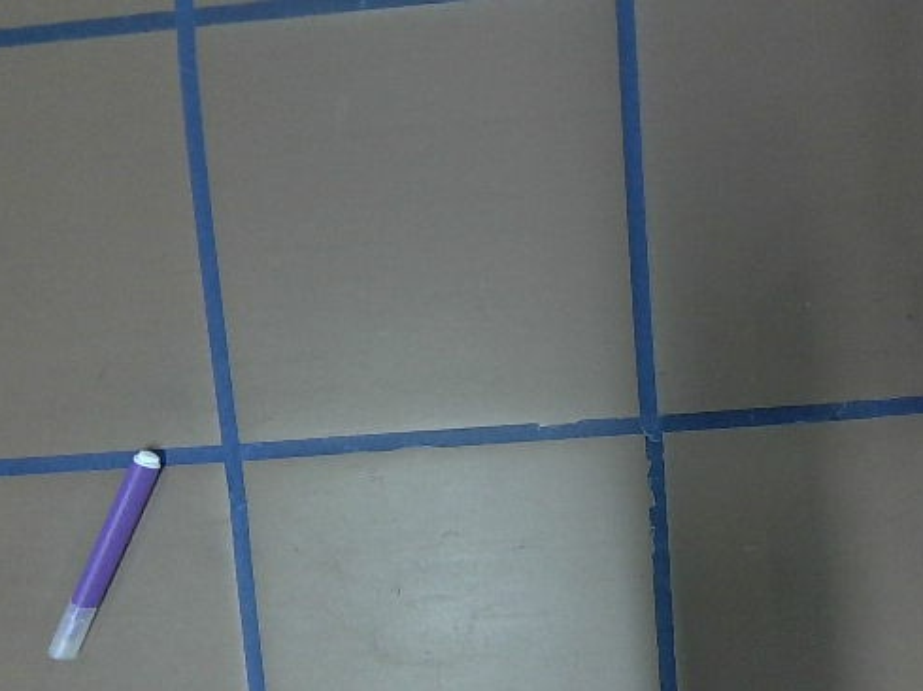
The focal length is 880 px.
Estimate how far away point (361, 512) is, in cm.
50.1
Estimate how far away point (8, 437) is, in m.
0.51
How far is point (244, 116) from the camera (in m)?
0.48
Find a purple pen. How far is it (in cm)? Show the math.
Location: (125, 514)
Edges: (60, 659), (152, 452)
Size in pixels = √((152 - 60)² + (659 - 452)²) = 227 px
Real size ≈ 13.8 cm
Distance = focal length × real size / size in pixels = 880 × 13.8 / 227 = 53.5 cm
